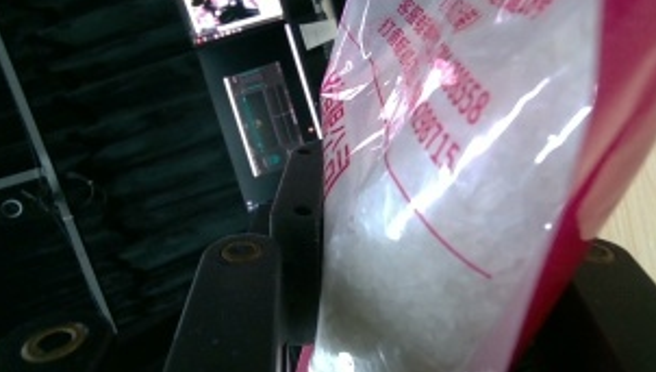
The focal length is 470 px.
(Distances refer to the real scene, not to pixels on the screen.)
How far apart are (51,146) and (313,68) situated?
67.39 inches

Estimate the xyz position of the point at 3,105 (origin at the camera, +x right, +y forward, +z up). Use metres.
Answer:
(-1.750, 2.665, 0.435)

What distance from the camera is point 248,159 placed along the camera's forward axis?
81.26 inches

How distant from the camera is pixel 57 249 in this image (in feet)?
9.305

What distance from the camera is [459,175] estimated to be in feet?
0.200

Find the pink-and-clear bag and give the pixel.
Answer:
[468,83]

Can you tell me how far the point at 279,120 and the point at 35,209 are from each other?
1694mm

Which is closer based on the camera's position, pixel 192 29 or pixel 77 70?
pixel 192 29

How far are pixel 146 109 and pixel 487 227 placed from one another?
2.792 m

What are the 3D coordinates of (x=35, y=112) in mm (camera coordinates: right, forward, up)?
(-1585, 2673, 403)

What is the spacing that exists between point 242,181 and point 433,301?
6.777 feet

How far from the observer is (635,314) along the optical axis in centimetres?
6.0

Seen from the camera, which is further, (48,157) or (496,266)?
(48,157)

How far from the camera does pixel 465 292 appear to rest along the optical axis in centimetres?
6.3

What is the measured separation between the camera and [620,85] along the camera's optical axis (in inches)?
1.90

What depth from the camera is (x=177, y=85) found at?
2585mm

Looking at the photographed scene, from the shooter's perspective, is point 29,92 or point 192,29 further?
point 29,92

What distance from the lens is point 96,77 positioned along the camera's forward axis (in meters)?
2.616
